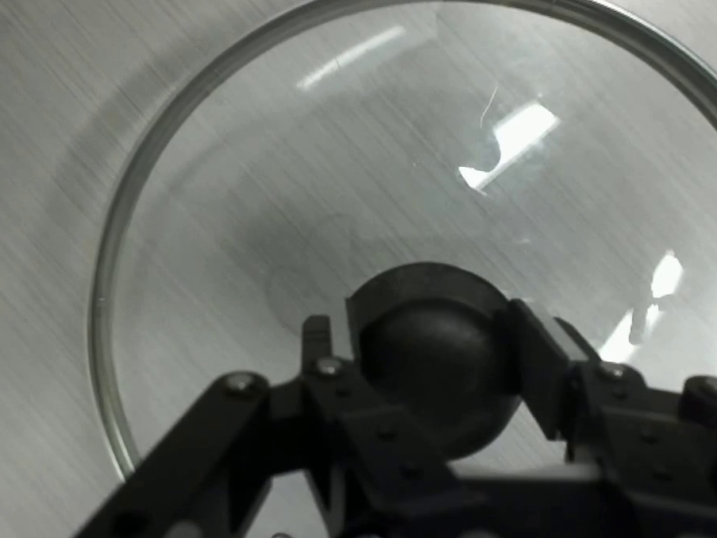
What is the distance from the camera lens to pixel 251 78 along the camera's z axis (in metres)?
0.233

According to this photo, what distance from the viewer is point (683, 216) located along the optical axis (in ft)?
0.754

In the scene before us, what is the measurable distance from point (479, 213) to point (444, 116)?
4.0cm

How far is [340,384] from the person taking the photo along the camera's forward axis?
12.1cm

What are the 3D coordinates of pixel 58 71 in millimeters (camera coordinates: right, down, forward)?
(-134, -88, 254)

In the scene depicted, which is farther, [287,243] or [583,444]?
[287,243]

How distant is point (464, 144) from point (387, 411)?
0.150 m

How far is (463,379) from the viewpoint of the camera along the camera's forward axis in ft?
0.526

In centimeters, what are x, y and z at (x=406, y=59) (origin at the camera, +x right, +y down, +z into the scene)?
(1.8, -8.1, 22.8)

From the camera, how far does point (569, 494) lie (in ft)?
0.312

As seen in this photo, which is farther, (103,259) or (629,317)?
(629,317)

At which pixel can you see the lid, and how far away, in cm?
(322, 183), 23.7 cm

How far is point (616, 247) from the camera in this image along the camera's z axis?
0.234 m

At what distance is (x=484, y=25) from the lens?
225 mm

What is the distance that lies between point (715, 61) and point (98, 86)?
25.5 centimetres

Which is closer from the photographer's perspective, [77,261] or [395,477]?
[395,477]

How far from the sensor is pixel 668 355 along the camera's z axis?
0.792 feet

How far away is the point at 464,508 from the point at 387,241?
16.4 cm
